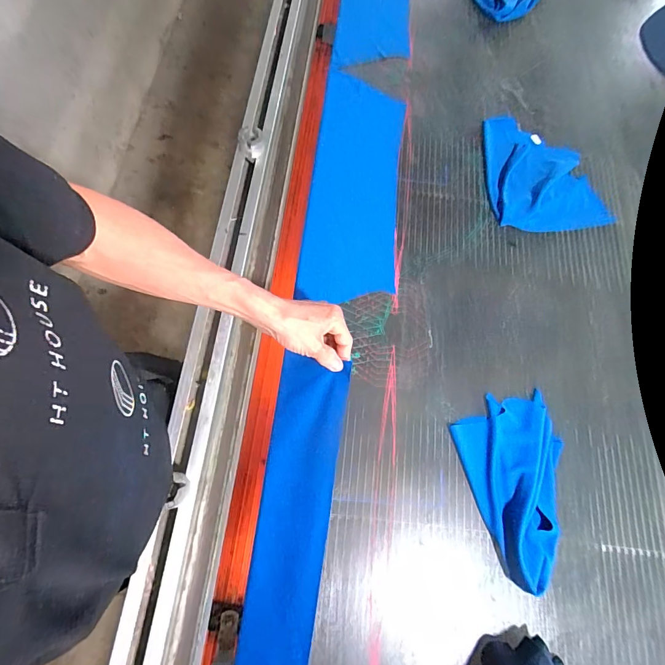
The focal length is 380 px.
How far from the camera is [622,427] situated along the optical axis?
507 millimetres

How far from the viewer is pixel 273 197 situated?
595mm

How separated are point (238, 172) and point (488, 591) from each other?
656 mm

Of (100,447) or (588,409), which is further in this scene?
(588,409)

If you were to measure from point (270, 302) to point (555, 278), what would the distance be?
446 millimetres

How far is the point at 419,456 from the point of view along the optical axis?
0.493m

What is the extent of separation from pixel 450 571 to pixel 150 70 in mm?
1943

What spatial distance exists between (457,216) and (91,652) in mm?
1373

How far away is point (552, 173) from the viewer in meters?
0.629

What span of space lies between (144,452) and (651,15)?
1167 millimetres

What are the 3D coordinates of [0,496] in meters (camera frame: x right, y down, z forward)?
(-0.149, 0.074, 0.171)

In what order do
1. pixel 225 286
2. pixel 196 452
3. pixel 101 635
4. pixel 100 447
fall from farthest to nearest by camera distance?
1. pixel 101 635
2. pixel 196 452
3. pixel 225 286
4. pixel 100 447

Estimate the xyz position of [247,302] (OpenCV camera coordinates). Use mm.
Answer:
(-91, -32, 405)

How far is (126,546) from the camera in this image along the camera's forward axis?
32.0 cm

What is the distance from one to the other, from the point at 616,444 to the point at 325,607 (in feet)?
1.388

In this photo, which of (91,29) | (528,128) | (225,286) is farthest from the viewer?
(91,29)

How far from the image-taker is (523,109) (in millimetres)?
678

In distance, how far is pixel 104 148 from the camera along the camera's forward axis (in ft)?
4.445

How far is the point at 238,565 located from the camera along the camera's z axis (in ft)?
2.228

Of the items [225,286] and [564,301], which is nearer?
[225,286]

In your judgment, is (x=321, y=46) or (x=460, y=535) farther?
(x=321, y=46)

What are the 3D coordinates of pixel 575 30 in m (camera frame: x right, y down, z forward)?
(0.467, -0.581, 0.731)

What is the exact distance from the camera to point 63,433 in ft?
0.690
